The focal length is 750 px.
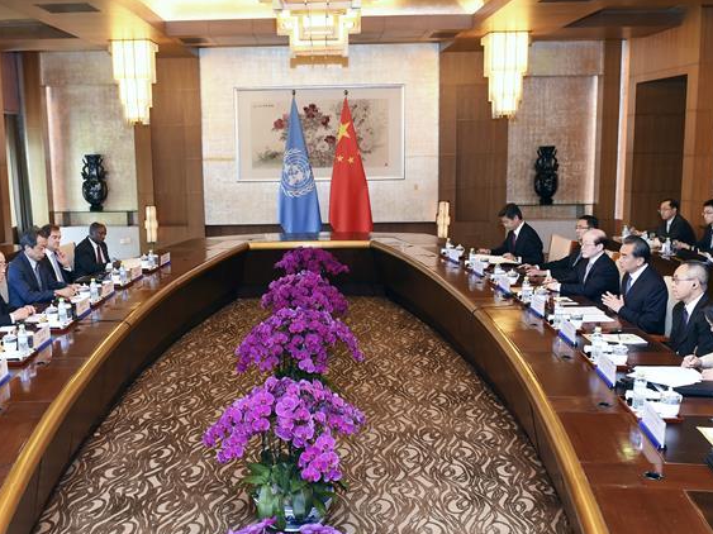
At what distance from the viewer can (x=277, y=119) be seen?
10.9 meters

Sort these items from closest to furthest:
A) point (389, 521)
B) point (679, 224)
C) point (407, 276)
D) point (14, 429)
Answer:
point (14, 429)
point (389, 521)
point (407, 276)
point (679, 224)

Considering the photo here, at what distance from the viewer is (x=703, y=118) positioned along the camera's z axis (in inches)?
375

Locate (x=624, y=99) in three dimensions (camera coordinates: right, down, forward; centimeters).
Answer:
(400, -252, 1162)

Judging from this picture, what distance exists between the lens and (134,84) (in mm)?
8351

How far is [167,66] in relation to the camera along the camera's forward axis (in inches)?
420

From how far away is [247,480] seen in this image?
10.1 ft

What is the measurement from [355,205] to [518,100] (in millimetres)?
2518

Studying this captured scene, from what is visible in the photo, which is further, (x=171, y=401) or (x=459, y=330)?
(x=459, y=330)

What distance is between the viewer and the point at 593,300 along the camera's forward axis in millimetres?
5799

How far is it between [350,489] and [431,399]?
1.44 m

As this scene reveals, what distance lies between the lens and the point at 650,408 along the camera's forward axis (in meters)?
3.10

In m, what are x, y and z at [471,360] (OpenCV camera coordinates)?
(0.87, 0.71, 5.86)

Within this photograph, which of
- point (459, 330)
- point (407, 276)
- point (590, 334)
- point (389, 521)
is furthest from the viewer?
point (407, 276)

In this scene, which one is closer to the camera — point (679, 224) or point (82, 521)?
point (82, 521)

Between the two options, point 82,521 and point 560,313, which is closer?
point 82,521

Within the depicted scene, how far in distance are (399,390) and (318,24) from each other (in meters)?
3.23

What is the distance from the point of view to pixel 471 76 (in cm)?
1098

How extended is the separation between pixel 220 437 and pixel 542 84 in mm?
10237

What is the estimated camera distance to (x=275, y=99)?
10.9 metres

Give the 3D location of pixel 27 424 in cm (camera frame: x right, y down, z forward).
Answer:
(-138, 66, 307)

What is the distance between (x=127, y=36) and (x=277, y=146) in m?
3.14

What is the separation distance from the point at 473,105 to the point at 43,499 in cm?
895
